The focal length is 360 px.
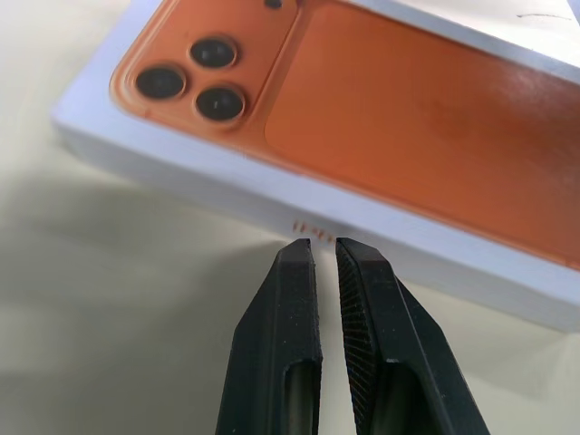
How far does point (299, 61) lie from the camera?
110mm

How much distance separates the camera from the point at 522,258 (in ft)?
0.309

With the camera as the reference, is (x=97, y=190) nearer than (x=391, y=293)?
No

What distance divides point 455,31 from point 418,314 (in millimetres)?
110

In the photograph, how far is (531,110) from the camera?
4.64 inches

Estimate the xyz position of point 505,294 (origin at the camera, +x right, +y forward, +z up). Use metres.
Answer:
(0.060, 0.099, -0.021)

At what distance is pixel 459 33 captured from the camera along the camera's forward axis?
12.6 cm

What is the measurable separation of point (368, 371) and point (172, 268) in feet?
0.214

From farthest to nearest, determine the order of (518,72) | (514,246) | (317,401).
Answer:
(518,72) → (514,246) → (317,401)

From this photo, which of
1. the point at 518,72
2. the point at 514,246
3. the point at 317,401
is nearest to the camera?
the point at 317,401

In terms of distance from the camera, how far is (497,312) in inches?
4.56

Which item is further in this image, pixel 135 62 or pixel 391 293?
pixel 135 62

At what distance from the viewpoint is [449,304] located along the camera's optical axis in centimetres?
11.5

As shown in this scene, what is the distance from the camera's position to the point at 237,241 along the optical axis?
11.2cm

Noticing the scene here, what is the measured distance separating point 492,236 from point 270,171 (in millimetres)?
62

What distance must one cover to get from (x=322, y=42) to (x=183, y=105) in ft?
0.163

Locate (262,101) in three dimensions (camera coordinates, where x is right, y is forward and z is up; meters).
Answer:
(-0.008, 0.102, 0.033)

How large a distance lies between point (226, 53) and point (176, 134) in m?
0.031

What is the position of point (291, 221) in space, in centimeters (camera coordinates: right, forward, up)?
(0.0, 10.1, -0.1)

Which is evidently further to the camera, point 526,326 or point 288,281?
point 526,326

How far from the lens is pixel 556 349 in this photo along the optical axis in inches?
4.70

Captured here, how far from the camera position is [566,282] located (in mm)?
94
